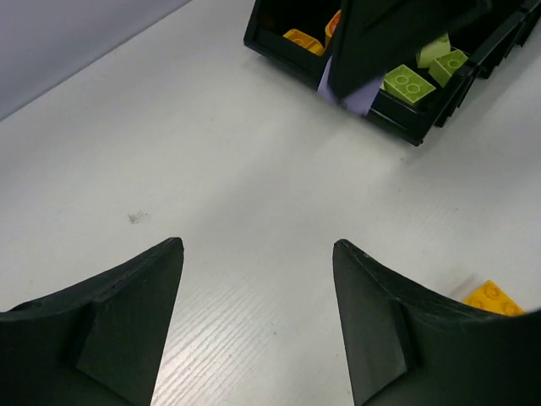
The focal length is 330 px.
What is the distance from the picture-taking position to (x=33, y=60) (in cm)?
44.1

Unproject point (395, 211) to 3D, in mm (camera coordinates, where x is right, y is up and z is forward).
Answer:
(117, -4, 301)

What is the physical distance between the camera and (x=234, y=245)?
0.996 feet

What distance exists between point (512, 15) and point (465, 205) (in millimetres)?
175

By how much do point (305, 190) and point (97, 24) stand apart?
40.1 cm

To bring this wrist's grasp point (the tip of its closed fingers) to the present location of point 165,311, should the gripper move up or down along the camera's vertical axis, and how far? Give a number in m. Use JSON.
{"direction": "down", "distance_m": 0.023}

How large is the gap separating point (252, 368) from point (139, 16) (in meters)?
0.518

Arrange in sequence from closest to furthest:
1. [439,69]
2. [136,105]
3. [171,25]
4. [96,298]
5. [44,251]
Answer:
[96,298] < [44,251] < [439,69] < [136,105] < [171,25]

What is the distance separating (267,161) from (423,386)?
0.293m

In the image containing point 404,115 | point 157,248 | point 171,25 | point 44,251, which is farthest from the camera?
point 171,25

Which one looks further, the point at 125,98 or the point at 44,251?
the point at 125,98

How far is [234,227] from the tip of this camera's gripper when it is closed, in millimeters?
164

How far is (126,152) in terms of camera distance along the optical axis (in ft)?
1.220

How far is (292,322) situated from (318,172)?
14.6cm

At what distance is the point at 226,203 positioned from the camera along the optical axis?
0.325 m

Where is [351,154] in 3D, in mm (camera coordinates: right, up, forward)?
(86, 55, 336)

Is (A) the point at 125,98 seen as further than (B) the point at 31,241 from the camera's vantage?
Yes

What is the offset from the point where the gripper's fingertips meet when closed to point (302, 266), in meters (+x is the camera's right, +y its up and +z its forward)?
(0.036, -0.034, 0.137)

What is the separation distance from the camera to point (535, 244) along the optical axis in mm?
273

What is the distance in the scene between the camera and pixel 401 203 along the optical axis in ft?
0.998

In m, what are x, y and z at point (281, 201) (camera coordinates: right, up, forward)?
(0.014, 0.006, 0.319)

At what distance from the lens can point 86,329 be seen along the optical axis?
7.3cm

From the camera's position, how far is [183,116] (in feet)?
1.272

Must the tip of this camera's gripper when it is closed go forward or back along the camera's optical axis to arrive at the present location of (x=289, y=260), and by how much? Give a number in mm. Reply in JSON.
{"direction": "forward", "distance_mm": 142}

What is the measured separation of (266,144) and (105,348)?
294mm

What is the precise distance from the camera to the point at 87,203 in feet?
1.130

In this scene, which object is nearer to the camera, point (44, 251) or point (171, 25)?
point (44, 251)
